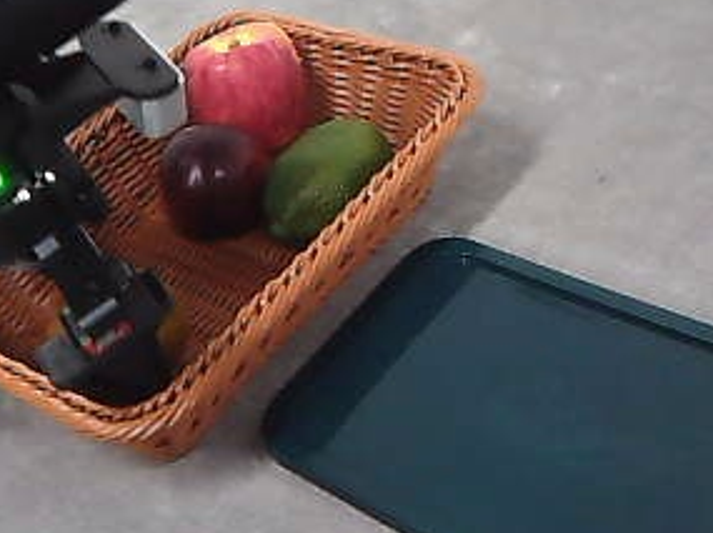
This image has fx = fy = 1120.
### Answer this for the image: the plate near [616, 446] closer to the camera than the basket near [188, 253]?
Yes

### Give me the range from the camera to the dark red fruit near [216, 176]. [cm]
58.1 cm

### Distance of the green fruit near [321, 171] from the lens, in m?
0.571 m

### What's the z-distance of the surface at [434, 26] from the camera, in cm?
76.0 cm

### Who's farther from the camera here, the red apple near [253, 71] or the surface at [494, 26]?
The surface at [494, 26]

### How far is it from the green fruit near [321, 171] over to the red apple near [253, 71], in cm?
8.7 cm

